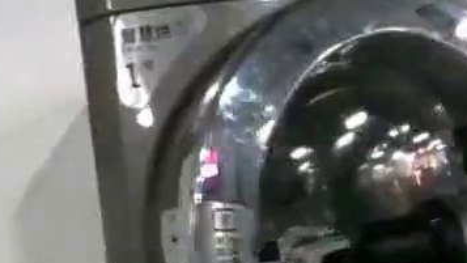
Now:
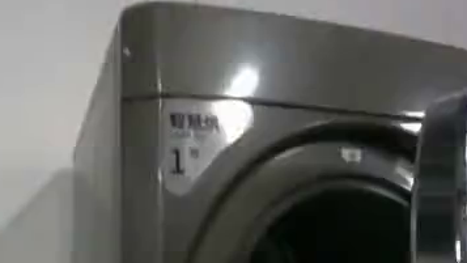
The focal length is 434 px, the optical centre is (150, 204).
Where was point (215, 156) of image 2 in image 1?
[169, 65]
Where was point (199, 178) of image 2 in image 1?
[155, 89]
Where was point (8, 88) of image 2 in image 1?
[30, 24]
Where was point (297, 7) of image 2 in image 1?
out of view
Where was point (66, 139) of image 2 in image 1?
hidden
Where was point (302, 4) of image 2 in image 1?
out of view
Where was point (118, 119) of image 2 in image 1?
[80, 44]
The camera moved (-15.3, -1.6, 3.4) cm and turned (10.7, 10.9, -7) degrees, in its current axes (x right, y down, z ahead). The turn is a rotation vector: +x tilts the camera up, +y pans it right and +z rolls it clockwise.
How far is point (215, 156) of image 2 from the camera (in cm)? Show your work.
Same point in image 1: (169, 65)
Lens distortion: small
Without the rotation = (169, 65) rotated by (-10.7, -10.9, 7) degrees = (98, 148)
Parallax in x = 98 − 215 = -117 px
Pixels from centre = 98 − 150 = -52 px
Depth = (focal length × move right − pixels from centre × move ahead) ÷ parallax = (434 × (-15.3) − (-52) × 3.4) ÷ (-117) = (-6640.2 − (-176.8)) ÷ (-117) = -6463.4 ÷ (-117) = 55.2 cm
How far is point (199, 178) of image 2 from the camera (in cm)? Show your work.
Same point in image 1: (155, 89)
Lens distortion: small
Without the rotation = (155, 89) rotated by (-10.7, -10.9, 7) degrees = (82, 168)
Parallax in x = 82 − 199 = -117 px
Pixels from centre = 82 − 150 = -68 px
Depth = (focal length × move right − pixels from centre × move ahead) ÷ parallax = (434 × (-15.3) − (-68) × 3.4) ÷ (-117) = (-6640.2 − (-231.2)) ÷ (-117) = -6409 ÷ (-117) = 54.8 cm
